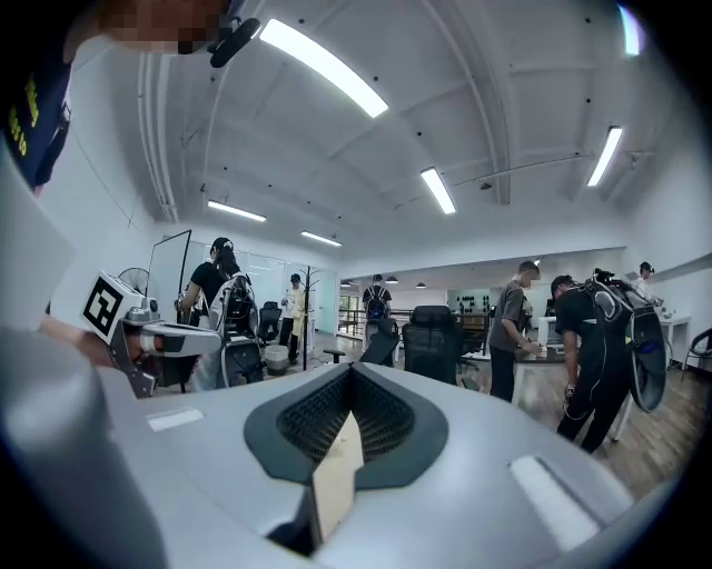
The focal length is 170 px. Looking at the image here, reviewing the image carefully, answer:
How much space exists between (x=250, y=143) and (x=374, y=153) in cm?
215.9

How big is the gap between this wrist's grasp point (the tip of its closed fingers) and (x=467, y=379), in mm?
1334

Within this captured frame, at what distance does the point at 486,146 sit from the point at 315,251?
5.03 meters

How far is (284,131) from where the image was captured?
2017mm

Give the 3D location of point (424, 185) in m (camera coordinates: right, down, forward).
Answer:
(1.484, -2.004, 3.098)

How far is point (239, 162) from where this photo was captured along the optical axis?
99.10 inches

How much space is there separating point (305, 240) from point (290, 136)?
3.19 meters

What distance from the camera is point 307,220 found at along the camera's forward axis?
15.884 feet

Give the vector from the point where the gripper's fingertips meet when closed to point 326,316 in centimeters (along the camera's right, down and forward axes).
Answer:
(-94.8, 121.0, 568.8)

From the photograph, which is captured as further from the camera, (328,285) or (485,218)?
(328,285)

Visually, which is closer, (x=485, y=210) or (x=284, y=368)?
(x=284, y=368)

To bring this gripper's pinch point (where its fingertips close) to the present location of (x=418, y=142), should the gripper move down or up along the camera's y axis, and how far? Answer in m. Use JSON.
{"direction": "up", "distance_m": 2.241}

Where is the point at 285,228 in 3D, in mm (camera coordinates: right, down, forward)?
(-1999, -1527, 4612)

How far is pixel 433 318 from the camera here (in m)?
1.27

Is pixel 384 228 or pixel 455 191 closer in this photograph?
pixel 455 191

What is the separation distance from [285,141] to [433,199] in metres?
3.29

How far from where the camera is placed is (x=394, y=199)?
3718mm

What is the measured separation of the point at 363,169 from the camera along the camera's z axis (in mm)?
2888

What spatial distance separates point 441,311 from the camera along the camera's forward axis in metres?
1.25

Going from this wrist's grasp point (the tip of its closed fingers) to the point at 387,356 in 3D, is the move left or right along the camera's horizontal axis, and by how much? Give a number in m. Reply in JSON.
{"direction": "right", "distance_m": 0.296}

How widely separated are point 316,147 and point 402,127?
56.07 inches

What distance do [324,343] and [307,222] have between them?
3.63 meters

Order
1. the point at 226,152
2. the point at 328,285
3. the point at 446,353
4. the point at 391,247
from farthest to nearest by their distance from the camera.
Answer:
1. the point at 328,285
2. the point at 391,247
3. the point at 226,152
4. the point at 446,353

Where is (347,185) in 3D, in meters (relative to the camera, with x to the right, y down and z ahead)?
(-0.130, -2.079, 3.370)

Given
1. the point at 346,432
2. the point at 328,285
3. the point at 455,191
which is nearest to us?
the point at 346,432

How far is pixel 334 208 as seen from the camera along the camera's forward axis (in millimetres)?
4277

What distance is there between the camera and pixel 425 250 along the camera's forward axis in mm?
4086
